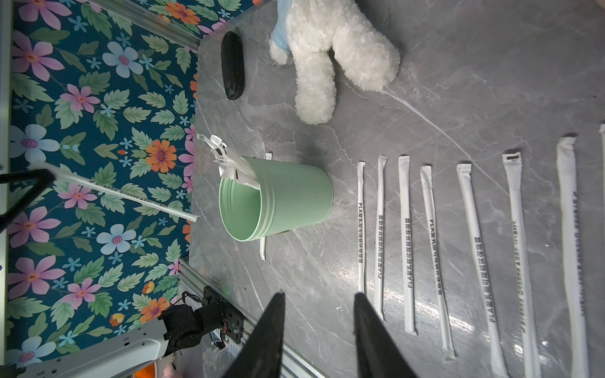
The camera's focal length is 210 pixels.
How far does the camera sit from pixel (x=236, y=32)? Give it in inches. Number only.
22
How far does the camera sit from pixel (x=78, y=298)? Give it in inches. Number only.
24
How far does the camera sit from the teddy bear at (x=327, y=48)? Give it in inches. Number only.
13
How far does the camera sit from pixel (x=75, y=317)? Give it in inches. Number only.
24
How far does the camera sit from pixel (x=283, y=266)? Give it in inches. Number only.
18
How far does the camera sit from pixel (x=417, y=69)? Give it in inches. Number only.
12
